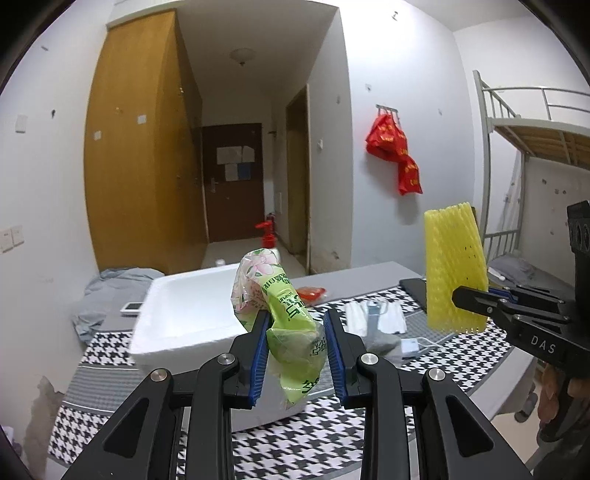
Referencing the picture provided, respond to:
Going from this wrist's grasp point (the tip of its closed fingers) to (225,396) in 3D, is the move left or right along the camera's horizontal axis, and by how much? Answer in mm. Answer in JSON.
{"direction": "left", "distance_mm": 24}

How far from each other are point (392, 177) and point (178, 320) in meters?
1.609

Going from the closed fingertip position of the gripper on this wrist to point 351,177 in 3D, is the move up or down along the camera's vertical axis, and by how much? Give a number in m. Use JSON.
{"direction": "up", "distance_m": 0.565}

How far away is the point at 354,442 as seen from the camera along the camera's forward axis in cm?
20.3

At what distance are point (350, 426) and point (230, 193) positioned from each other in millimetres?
3865

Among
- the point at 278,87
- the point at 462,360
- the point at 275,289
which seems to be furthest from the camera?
the point at 278,87

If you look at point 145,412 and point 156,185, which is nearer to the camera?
point 145,412

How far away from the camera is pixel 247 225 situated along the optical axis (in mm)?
3925

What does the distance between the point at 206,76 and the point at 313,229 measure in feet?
8.375

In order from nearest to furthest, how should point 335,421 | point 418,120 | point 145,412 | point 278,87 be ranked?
1. point 145,412
2. point 335,421
3. point 418,120
4. point 278,87

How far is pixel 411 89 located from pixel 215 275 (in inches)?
78.10

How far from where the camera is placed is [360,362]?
0.075 m

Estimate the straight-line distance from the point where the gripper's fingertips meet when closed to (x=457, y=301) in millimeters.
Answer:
136

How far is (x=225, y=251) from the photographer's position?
3.379 metres

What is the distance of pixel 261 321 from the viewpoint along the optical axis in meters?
0.105

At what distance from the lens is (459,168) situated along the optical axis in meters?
1.664

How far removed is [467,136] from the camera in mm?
1589

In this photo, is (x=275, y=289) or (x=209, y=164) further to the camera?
(x=209, y=164)

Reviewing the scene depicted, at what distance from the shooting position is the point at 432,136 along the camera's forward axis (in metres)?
1.470

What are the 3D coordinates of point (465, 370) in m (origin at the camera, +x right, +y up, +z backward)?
(0.290, -0.195, -0.273)

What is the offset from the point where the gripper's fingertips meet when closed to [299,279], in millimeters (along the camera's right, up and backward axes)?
(10, -29, -520)

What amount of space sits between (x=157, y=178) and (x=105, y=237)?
0.551 meters

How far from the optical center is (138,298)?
97.9cm

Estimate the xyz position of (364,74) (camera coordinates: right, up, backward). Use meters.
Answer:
(0.479, 1.292, -1.166)

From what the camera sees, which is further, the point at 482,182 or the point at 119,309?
the point at 482,182

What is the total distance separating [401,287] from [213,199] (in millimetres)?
3629

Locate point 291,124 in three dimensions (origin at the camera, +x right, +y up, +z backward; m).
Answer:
(-0.071, 1.681, -2.543)
